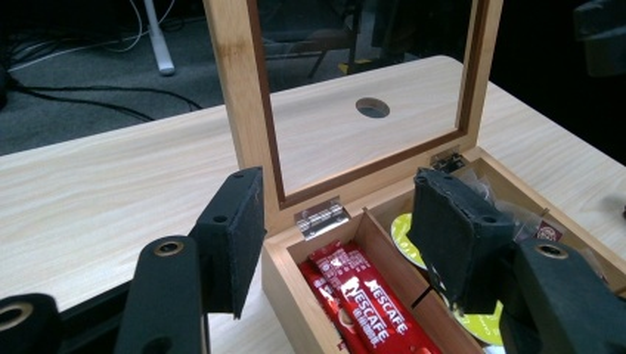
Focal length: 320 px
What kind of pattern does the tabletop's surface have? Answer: A pale wood grain
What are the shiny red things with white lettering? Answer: They are Nescafé coffee sachets.
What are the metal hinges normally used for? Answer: They join the lid to the box so that it can swing open and closed.
Is the sachets near (369,306) in excess of 10 centimeters from the lens? (Y/N) Answer: Y
